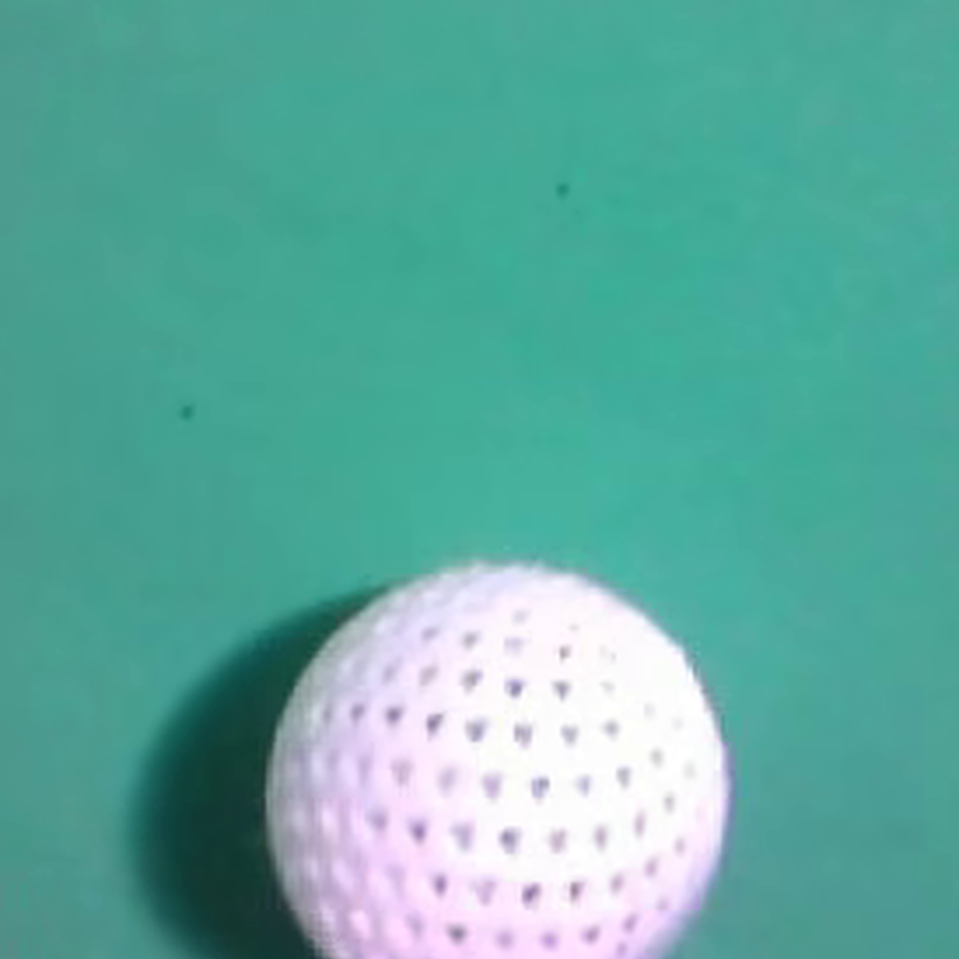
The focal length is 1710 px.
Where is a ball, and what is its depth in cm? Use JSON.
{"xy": [498, 796], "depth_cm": 13.5}
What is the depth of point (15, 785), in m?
0.18
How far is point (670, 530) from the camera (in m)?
0.16
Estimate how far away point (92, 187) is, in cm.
16.3
